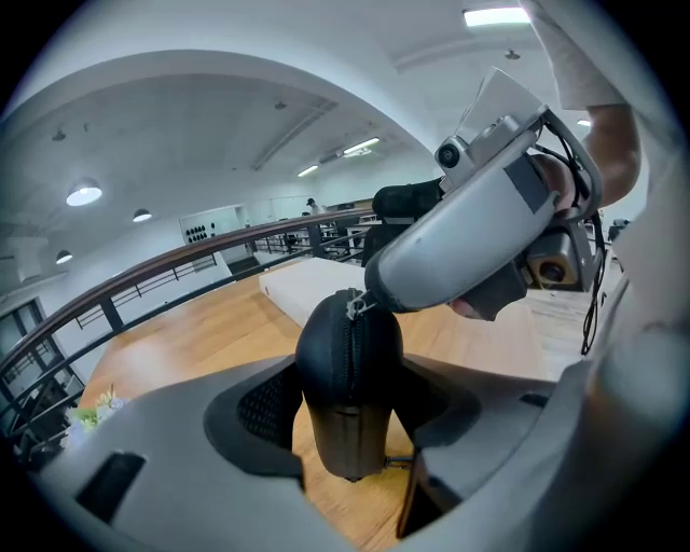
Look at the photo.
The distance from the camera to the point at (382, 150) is 152.9 in.
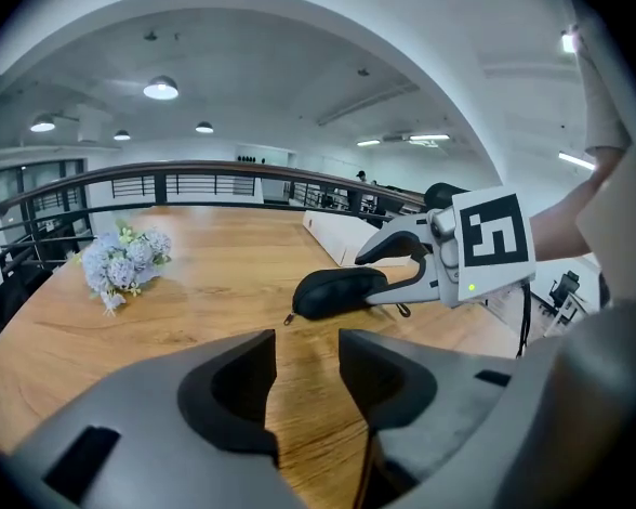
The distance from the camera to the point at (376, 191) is 45.2 in.
